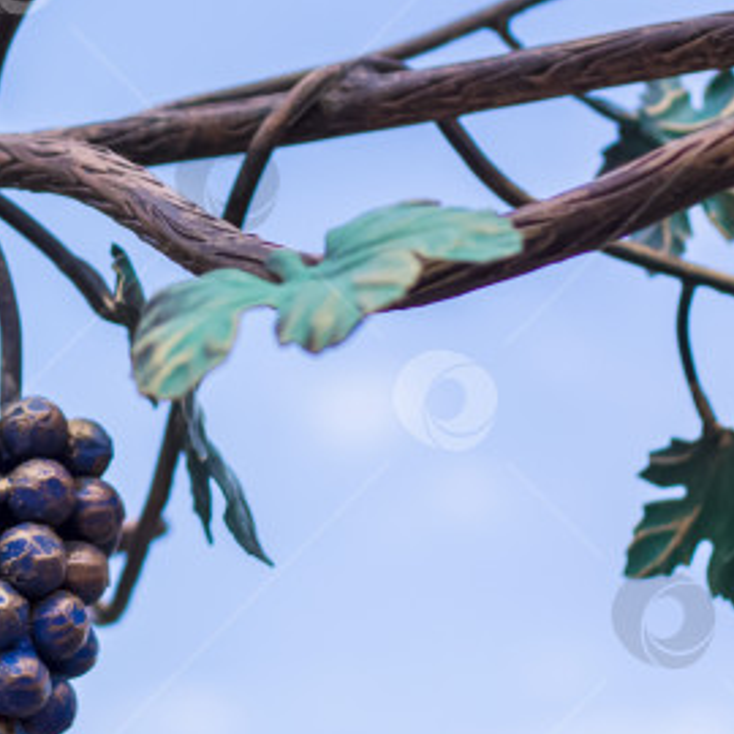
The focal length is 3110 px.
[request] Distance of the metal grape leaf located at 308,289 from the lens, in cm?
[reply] It's 111.1 cm away.
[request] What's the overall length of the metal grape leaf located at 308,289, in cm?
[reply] It comes to about 14.1 cm.
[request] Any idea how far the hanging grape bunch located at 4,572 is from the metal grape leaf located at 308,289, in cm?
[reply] Roughly 22.1 cm.
